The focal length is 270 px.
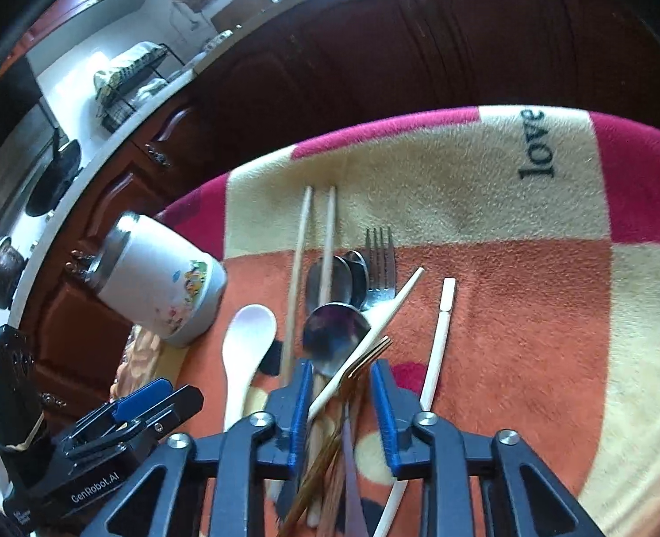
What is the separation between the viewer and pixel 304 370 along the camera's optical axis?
0.350 feet

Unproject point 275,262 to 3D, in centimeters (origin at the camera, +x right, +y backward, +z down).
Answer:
(-4.8, -23.9, -0.5)

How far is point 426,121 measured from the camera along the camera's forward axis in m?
0.17

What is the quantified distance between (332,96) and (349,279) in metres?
0.86

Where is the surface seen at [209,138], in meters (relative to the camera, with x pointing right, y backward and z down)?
(-0.464, -0.903, -0.513)

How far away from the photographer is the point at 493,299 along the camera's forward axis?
0.440ft

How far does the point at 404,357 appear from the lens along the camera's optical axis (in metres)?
0.14

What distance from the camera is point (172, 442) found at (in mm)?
60

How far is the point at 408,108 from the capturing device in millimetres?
753

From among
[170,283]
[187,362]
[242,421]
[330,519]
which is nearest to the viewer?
[242,421]

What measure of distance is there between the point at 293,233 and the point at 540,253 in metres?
0.19

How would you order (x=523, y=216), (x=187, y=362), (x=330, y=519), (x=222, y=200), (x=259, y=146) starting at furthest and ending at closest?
1. (x=259, y=146)
2. (x=222, y=200)
3. (x=187, y=362)
4. (x=523, y=216)
5. (x=330, y=519)

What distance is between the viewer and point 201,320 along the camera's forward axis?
0.24m

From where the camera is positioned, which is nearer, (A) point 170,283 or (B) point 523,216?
(B) point 523,216

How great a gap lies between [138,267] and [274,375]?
147mm

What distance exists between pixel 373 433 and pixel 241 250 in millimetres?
213

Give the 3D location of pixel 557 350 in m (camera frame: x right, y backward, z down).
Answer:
(0.119, -0.101, 0.039)

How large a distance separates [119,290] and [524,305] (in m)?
0.30

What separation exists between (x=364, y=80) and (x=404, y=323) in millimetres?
846

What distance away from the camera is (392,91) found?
0.72 m

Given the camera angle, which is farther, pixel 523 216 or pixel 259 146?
pixel 259 146

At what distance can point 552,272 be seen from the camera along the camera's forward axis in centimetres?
11.7

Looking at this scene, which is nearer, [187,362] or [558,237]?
[558,237]
